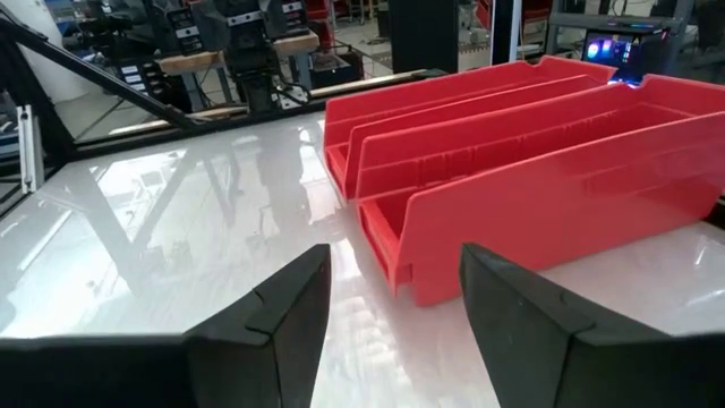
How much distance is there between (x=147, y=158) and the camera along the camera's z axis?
57.2cm

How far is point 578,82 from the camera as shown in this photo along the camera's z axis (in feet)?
1.206

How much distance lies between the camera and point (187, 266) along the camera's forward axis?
32.6 centimetres

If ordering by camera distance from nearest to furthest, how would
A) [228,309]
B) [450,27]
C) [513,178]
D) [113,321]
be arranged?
[228,309], [513,178], [113,321], [450,27]

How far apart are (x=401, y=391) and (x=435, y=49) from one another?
2.829m

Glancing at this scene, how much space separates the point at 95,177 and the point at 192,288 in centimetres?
35.2

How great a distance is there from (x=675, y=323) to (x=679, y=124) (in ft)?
0.429

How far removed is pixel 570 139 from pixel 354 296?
247mm

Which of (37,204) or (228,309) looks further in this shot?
(37,204)

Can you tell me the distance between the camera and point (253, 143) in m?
0.567

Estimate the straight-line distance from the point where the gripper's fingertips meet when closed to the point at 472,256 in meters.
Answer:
0.023

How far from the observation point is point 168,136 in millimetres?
693

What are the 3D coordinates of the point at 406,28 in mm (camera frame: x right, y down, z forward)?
(325, -1251, 2652)

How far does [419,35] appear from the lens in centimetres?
266.4

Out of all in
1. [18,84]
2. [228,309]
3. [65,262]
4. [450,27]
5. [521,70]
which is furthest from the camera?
[450,27]

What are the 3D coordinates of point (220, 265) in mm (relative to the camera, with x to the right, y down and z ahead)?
(-123, 56, 322)

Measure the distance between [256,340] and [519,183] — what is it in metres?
0.210

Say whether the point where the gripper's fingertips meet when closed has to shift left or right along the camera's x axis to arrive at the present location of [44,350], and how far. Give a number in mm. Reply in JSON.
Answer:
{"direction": "left", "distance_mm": 40}

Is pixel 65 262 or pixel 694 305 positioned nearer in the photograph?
pixel 694 305

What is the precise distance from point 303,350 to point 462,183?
0.160 meters

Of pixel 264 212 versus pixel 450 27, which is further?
pixel 450 27

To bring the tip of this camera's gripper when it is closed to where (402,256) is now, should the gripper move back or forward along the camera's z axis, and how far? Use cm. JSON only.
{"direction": "forward", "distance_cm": 11.9}

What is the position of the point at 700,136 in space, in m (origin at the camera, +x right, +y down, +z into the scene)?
(0.240, -0.046, 0.258)

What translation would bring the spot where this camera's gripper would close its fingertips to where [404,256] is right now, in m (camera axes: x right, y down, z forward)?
(0.017, 0.016, 0.120)

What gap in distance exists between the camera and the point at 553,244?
27.0 centimetres

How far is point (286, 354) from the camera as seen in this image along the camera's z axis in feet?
0.210

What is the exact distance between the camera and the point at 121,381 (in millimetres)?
35
